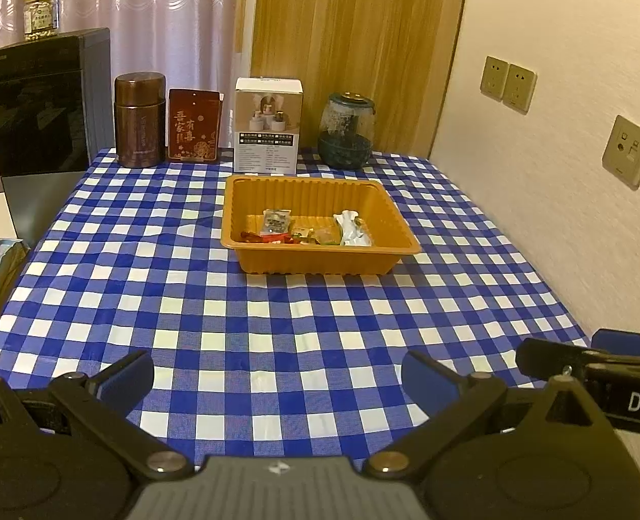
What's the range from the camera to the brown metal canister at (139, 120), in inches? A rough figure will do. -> 27 inches.
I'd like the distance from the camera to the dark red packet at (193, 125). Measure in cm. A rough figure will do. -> 73 centimetres.
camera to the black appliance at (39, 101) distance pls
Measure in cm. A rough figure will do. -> 73 centimetres.
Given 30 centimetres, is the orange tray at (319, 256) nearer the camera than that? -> Nope.
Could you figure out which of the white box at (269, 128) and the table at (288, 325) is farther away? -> The white box.
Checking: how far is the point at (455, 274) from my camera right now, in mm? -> 607 millimetres.
